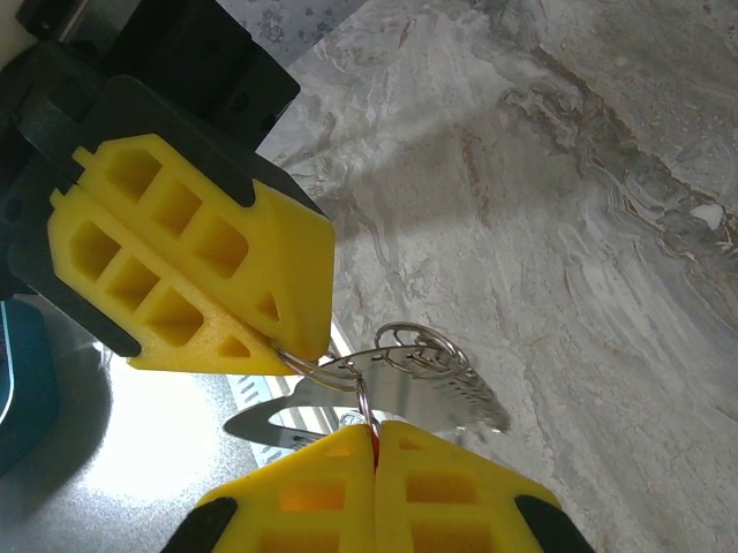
what's the real distance the spot at column 366, row 295 to the spot at column 685, row 63
Answer in inches.
Answer: 13.8
What's the depth of the spot at column 292, row 351 in this frame in inches?
Answer: 3.8
Could you work out the distance between the spot at column 292, row 351 and the spot at column 39, row 99 in inches?
Answer: 3.0
